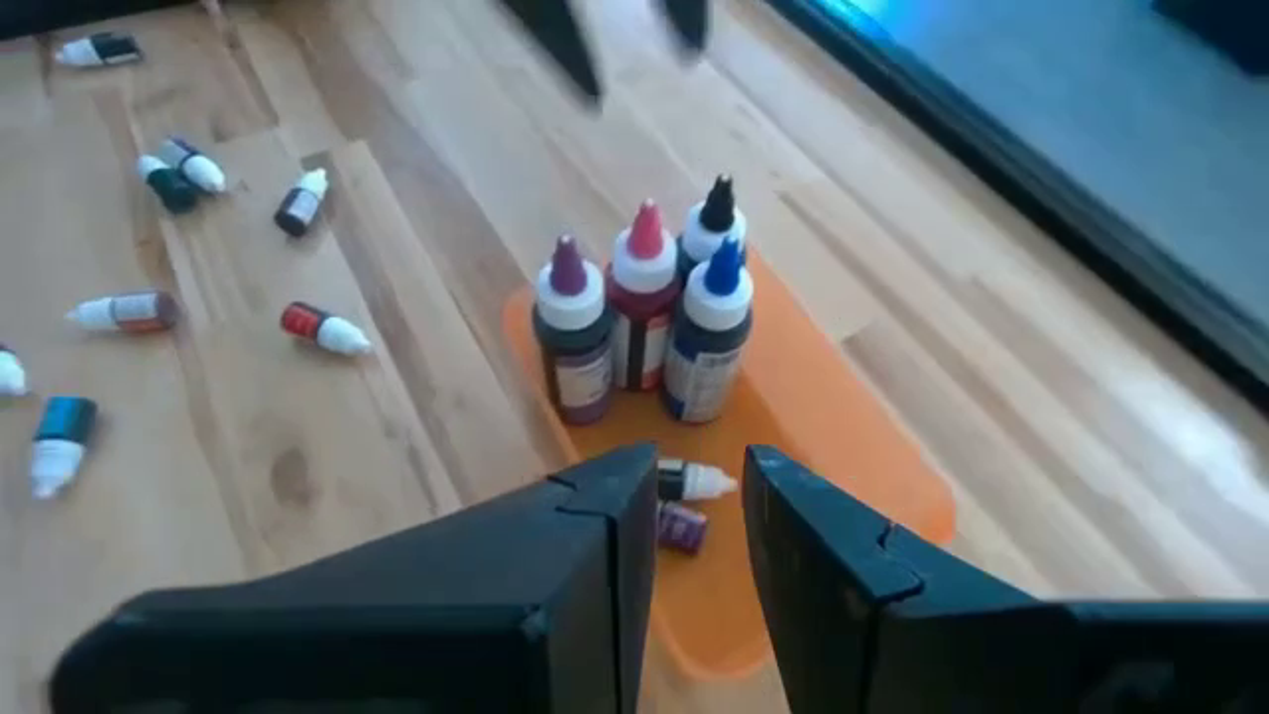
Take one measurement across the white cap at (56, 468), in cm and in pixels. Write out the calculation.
Actual size ≈ 2.4 cm
Edges: (54, 494), (59, 441)
Apparent size = √((59 − 54)² + (494 − 441)²) = 53 px
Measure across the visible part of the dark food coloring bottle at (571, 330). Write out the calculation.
Actual size ≈ 3.2 cm
Edges: (538, 338), (613, 321)
Apparent size = √((613 − 538)² + (338 − 321)²) = 77 px
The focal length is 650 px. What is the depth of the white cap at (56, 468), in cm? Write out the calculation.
Depth = focal length × actual size ÷ apparent size = 650 × 2.4 ÷ 53 = 29.4 cm
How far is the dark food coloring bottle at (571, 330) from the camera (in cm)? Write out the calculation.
Depth = focal length × actual size ÷ apparent size = 650 × 3.2 ÷ 77 = 27.0 cm
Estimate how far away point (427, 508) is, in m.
0.308
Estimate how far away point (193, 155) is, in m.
0.401
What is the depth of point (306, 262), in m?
0.382
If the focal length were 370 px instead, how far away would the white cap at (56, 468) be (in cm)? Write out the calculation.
Depth = focal length × actual size ÷ apparent size = 370 × 2.4 ÷ 53 = 16.8 cm
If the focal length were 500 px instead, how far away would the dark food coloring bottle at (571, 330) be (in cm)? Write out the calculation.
Depth = focal length × actual size ÷ apparent size = 500 × 3.2 ÷ 77 = 20.8 cm
